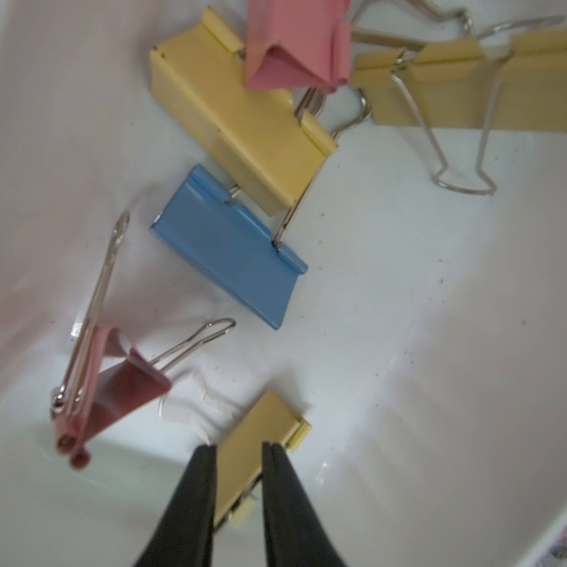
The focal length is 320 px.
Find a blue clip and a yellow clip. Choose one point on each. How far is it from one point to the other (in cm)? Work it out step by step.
Blue clip: pixel (228, 245), depth ≈ 10.2 cm
Yellow clip: pixel (258, 432), depth ≈ 13.1 cm
Difference across the image ≈ 7.0 cm
Depth difference = 13.1 − 10.2 = 2.9 cm
Total distance = √(difference across the image² + depth difference²) = √(7.0² + 2.9²) = 7.6 cm
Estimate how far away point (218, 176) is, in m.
0.106
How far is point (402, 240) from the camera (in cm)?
12.6
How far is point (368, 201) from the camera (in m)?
0.118
